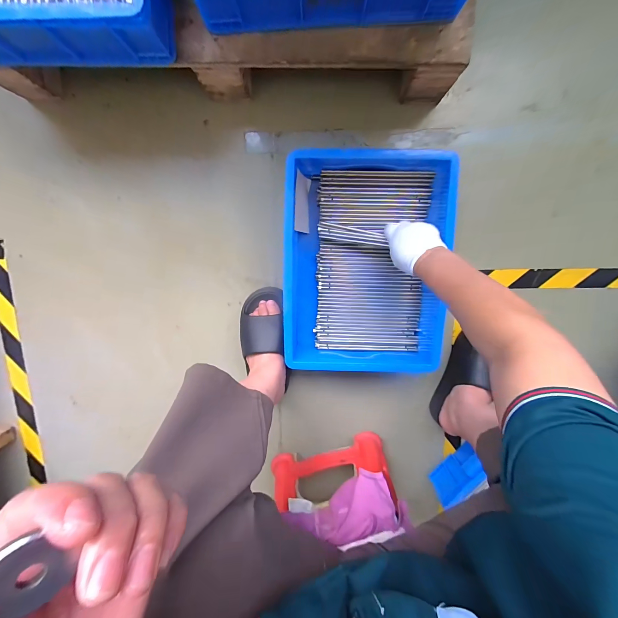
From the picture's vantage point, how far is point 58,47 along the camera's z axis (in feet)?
1.442

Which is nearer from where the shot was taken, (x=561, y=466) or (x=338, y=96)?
(x=561, y=466)

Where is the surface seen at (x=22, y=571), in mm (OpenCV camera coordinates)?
(-101, 93, 101)

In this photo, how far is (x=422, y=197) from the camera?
1.960 ft

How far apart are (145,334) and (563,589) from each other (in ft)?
2.509

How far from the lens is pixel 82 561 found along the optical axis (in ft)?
0.362

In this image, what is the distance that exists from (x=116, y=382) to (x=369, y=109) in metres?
0.872

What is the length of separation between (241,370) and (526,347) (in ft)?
1.774

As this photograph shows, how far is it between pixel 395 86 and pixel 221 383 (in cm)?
66.6

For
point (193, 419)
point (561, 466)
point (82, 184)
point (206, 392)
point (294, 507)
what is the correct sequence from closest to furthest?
1. point (561, 466)
2. point (193, 419)
3. point (206, 392)
4. point (294, 507)
5. point (82, 184)

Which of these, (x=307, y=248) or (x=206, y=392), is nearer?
(x=206, y=392)

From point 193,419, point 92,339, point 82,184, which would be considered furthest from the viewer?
point 92,339

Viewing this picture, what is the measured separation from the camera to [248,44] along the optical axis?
0.457 meters

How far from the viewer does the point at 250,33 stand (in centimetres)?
45.2

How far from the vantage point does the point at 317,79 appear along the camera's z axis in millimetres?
615

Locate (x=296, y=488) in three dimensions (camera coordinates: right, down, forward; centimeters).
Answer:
(-2.6, 38.3, 61.2)

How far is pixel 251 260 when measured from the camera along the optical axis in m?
0.657

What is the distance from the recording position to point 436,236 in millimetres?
507

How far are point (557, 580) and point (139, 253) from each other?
79.3 cm

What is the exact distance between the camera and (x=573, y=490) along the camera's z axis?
190 mm

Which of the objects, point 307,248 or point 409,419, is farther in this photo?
point 409,419

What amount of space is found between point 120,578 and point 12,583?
0.034 m

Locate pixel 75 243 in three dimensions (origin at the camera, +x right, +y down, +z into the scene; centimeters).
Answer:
(-53.2, -15.0, 65.4)
